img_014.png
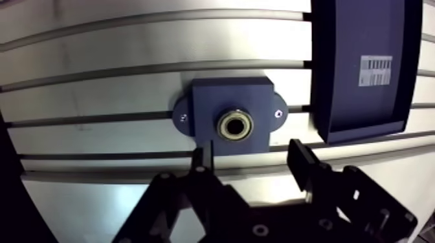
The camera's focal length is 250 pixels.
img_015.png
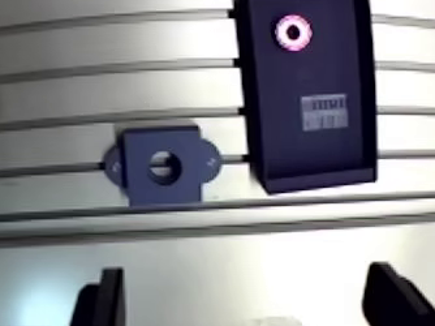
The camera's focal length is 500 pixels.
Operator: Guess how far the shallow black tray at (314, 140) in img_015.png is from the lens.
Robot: Estimated at 50.1cm.
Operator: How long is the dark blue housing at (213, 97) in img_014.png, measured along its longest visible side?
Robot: 11.9cm.
